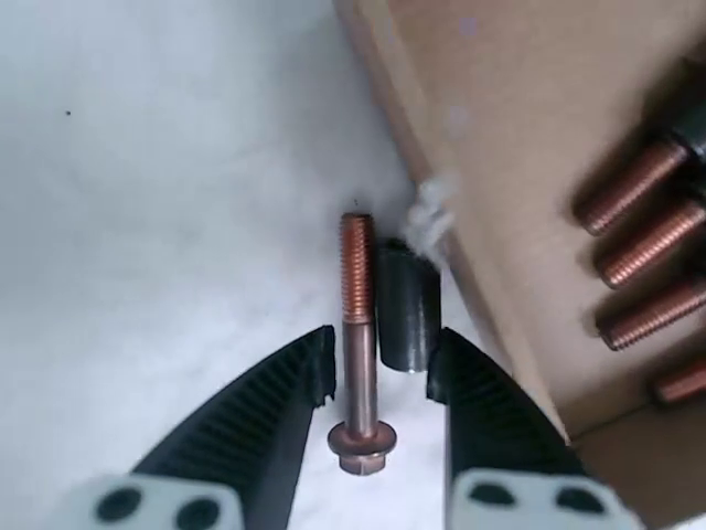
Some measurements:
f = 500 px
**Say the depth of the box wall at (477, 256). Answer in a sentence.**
The box wall at (477, 256) sits about 10.9 centimetres away.

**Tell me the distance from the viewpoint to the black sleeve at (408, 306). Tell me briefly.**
Roughly 12.6 centimetres from the viewpoint.

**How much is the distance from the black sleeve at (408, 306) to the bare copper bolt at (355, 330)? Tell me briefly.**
1.8 centimetres or so.

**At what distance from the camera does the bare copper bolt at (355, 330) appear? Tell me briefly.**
Somewhere near 13.5 centimetres.

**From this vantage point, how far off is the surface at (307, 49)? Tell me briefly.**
Maybe 12.7 centimetres.

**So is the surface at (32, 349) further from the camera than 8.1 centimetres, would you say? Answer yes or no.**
Yes.

